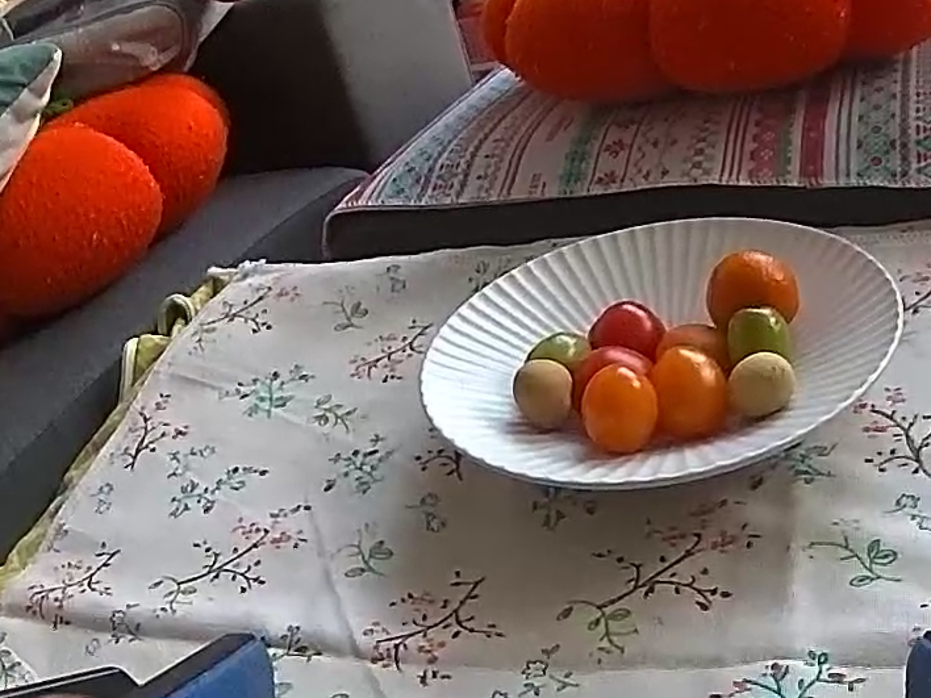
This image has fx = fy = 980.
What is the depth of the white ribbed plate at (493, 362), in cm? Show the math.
Real span ≈ 21.0 cm
Edges: (422, 401), (905, 309)
Span in the image = √((905 − 422)² + (401 − 309)²) = 492 px
Depth = focal length × real span ÷ span in the image = 980 × 21.0 ÷ 492 = 41.8 cm
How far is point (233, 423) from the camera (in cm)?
52.0
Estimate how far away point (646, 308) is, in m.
0.46
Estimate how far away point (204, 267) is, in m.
0.66
